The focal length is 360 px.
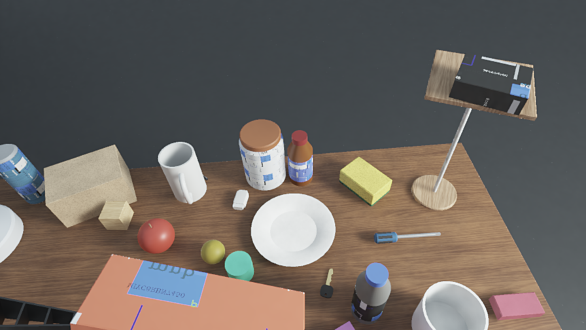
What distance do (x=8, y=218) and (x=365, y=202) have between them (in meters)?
0.700

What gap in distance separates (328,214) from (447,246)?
0.224 m

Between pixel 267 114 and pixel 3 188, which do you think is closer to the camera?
pixel 3 188

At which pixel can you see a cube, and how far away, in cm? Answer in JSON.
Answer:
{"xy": [116, 215], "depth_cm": 68.9}

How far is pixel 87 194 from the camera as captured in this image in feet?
2.267

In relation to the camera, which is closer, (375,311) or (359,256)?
(375,311)

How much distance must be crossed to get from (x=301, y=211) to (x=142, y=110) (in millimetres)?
1593

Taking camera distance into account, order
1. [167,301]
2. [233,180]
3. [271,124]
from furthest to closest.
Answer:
[233,180] > [271,124] > [167,301]

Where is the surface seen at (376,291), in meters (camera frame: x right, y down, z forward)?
(0.116, 0.176, 0.503)

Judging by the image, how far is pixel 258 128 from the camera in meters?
0.704

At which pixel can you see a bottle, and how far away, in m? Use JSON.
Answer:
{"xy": [371, 294], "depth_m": 0.507}

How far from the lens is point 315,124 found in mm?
1884

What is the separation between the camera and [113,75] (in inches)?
88.49

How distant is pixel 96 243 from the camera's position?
0.697 metres

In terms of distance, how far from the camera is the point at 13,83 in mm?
2231

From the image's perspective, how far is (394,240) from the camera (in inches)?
26.12

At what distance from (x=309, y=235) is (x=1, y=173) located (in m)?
0.594

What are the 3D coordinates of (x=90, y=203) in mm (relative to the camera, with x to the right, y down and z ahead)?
(-397, 76, 710)

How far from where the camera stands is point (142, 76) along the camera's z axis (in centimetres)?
222.7

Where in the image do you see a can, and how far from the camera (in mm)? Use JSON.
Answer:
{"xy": [21, 174], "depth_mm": 704}
